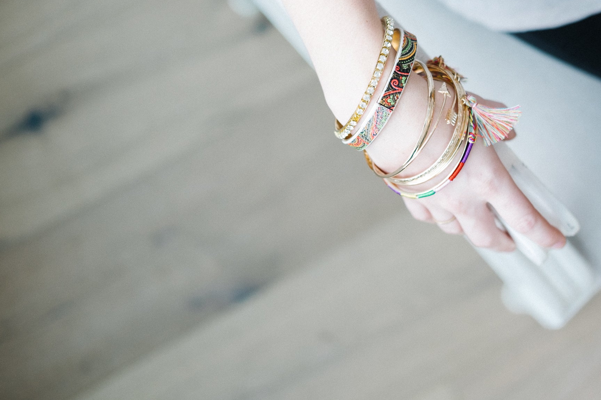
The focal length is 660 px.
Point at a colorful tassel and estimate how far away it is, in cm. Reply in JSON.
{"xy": [492, 121], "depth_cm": 34.9}
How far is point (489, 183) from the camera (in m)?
0.357
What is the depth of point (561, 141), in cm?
42.5
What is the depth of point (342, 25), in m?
0.340
